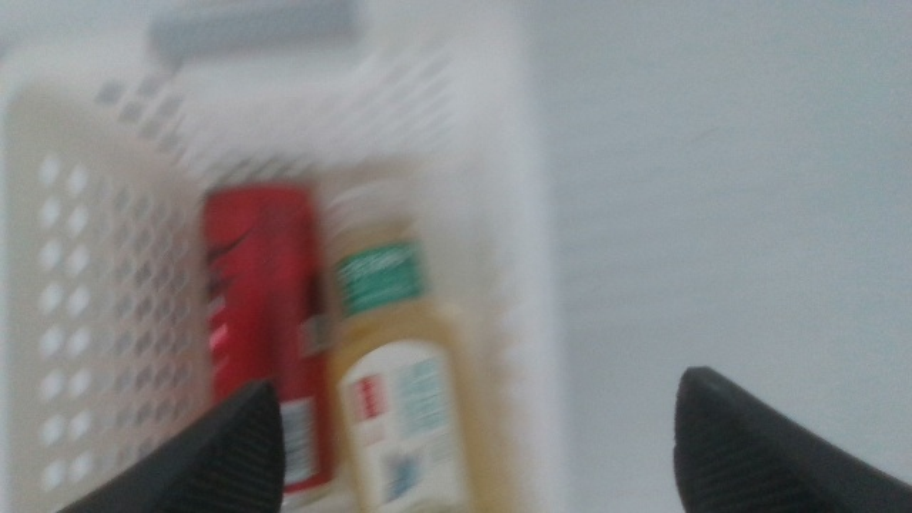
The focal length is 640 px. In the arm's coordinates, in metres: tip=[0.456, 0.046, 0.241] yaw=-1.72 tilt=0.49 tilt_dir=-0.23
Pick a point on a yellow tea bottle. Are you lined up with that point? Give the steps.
Yellow tea bottle: pixel (398, 385)
Where the gripper would land: (456, 378)
Gap right in the image ≈ -0.024 m
Gap up in the image ≈ -0.003 m
Image right, in the arm's axes = (cos(yaw), sin(yaw)) = (cos(-1.72), sin(-1.72)) = (-0.149, -0.989)
Image up, in the arm's axes = (-sin(yaw), cos(yaw)) = (0.989, -0.149)
Move = gap right × image right + gap up × image up = -0.024 × (-0.149, -0.989) + (-0.003) × (0.989, -0.149) = (0.001, 0.024) m
Goal = tip + move = (0.456, 0.046) + (0.001, 0.024) = (0.457, 0.070) m
Distance to move = √(0.001² + 0.024²) = 0.024 m
Lined up (within 0.02 m)? 0.024 ≥ 0.02, so no
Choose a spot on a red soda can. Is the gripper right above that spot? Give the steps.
Red soda can: pixel (262, 328)
Where the gripper would land: (456, 378)
Gap right in the image ≈ -0.081 m
Gap up in the image ≈ 0.022 m
Image right, in the arm's axes = (cos(yaw), sin(yaw)) = (cos(-1.72), sin(-1.72)) = (-0.149, -0.989)
Image up, in the arm's axes = (-sin(yaw), cos(yaw)) = (0.989, -0.149)
Move = gap right × image right + gap up × image up = -0.081 × (-0.149, -0.989) + 0.022 × (0.989, -0.149) = (0.034, 0.077) m
Goal = tip + move = (0.456, 0.046) + (0.034, 0.077) = (0.490, 0.123) m
Distance to move = √(0.034² + 0.077²) = 0.084 m
Lined up (within 0.02 m)? 0.084 ≥ 0.02, so no
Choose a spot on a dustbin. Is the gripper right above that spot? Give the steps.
Dustbin: pixel (86, 285)
Where the gripper would land: (456, 378)
Gap right in the image ≈ -0.144 m
Gap up in the image ≈ 0.041 m
Image right, in the arm's axes = (cos(yaw), sin(yaw)) = (cos(-1.72), sin(-1.72)) = (-0.149, -0.989)
Image up, in the arm's axes = (-sin(yaw), cos(yaw)) = (0.989, -0.149)
Move = gap right × image right + gap up × image up = -0.144 × (-0.149, -0.989) + 0.041 × (0.989, -0.149) = (0.062, 0.136) m
Goal = tip + move = (0.456, 0.046) + (0.062, 0.136) = (0.518, 0.182) m
Distance to move = √(0.062² + 0.136²) = 0.149 m
Lined up (within 0.02 m)? 0.149 ≥ 0.02, so no
